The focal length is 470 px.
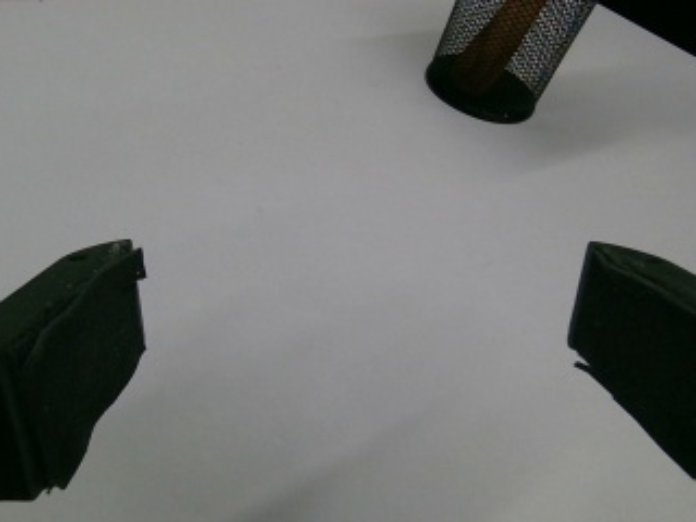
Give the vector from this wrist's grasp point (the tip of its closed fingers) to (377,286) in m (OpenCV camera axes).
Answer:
(0.008, 0.009, 0.094)

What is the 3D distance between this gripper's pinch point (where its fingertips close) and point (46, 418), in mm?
70

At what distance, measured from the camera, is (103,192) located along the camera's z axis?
203 millimetres

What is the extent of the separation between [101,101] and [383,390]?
8.18 inches

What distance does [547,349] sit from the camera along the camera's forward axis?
0.21 meters

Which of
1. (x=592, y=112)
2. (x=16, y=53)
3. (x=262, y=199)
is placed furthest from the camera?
(x=592, y=112)

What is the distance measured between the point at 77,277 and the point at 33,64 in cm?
24.5

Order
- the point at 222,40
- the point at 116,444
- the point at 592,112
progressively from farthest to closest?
the point at 592,112
the point at 222,40
the point at 116,444

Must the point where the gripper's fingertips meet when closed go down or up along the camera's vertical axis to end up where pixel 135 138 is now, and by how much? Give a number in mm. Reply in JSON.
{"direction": "up", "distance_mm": 64}

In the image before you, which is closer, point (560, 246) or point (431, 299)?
point (431, 299)

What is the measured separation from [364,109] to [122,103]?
14.1 centimetres

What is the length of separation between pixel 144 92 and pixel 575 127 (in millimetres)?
294

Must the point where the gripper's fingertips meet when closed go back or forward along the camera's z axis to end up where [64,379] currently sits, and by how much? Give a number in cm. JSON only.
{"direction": "back", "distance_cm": 4.6}

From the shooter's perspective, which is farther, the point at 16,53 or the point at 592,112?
the point at 592,112

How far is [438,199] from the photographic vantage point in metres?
0.26

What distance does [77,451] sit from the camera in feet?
0.23

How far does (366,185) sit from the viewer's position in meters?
0.25

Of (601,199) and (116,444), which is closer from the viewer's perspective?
(116,444)

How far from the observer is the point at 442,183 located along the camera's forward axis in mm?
266

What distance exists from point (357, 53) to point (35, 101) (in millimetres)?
217

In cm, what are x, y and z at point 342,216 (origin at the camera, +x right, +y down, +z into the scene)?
(-0.3, -2.2, 23.0)

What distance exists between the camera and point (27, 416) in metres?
0.06

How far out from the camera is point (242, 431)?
15.1 cm

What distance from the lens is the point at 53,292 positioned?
0.07 metres

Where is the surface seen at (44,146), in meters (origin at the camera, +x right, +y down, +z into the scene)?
(-0.141, -0.053, 0.212)

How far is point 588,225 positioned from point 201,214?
0.21 metres

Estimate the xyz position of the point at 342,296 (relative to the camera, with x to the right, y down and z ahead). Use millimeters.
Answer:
(-2, 15, 197)
